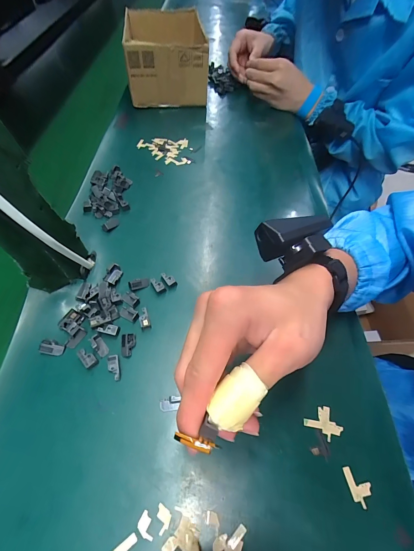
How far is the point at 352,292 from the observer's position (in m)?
0.26

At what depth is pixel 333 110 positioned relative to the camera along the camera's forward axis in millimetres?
498

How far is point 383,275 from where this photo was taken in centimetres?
24.8

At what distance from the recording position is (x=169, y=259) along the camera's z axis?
1.102ft

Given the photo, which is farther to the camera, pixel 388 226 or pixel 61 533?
pixel 388 226

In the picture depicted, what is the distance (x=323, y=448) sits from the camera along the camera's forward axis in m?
0.23

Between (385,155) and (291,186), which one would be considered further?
(385,155)

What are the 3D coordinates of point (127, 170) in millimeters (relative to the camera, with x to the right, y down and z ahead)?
(-125, -164, 421)

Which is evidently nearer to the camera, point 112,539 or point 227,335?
point 227,335

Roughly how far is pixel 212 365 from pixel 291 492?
145mm

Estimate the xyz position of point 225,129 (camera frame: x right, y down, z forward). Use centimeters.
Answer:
(3.6, -27.7, 51.1)

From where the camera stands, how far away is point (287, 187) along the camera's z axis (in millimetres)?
409

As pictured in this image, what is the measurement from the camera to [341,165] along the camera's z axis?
623 mm

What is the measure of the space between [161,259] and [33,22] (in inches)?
53.77

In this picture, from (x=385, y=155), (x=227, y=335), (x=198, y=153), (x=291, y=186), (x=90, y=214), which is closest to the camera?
(x=227, y=335)

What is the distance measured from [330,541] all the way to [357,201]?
65.0cm

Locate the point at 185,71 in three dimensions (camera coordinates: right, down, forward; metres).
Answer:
(-0.040, -0.380, 0.502)

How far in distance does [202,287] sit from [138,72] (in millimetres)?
436

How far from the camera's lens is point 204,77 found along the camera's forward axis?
52.7cm

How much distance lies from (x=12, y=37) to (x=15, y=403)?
1.50m

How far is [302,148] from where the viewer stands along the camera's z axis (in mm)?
472

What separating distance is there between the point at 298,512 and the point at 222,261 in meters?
0.24

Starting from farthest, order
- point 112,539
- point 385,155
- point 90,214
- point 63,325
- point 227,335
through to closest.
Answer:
point 385,155, point 90,214, point 63,325, point 112,539, point 227,335
